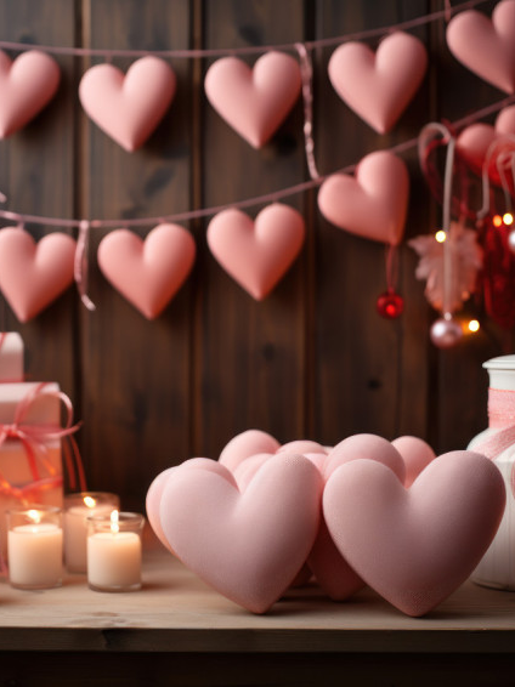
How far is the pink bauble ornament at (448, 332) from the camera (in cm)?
138.1
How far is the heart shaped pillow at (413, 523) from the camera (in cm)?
101.7
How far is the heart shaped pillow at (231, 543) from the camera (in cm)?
103.7
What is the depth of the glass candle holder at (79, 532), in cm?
129.2
